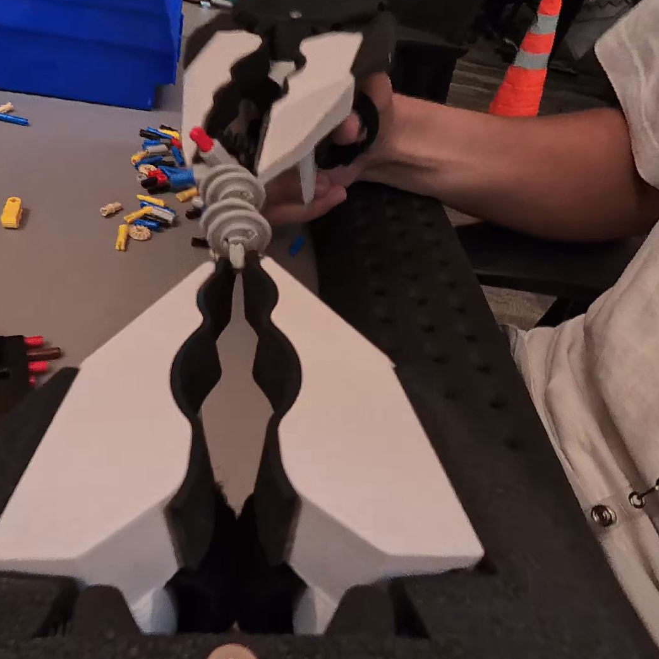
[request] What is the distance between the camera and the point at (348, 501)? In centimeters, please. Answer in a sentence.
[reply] Along the camera's viewing axis, the point at (348, 501) is 7.4 centimetres out.
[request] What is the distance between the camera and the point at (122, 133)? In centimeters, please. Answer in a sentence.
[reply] Along the camera's viewing axis, the point at (122, 133) is 38.4 centimetres out.
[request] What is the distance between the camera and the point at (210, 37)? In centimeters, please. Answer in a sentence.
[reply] Along the camera's viewing axis, the point at (210, 37) is 23.0 centimetres out.
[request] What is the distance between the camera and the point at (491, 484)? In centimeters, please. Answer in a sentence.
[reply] Along the camera's viewing axis, the point at (491, 484) is 8.0 centimetres out.
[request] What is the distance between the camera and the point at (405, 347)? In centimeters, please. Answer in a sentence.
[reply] Along the camera's viewing axis, the point at (405, 347) is 26.0 centimetres out.
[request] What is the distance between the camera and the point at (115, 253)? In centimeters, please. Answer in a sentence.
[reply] Along the camera's viewing axis, the point at (115, 253) is 28.1 centimetres out.
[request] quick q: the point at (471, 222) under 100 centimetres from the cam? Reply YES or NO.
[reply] YES
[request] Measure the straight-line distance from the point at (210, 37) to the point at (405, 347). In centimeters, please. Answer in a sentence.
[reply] The vector from the point at (210, 37) to the point at (405, 347) has a length of 17.4 centimetres.
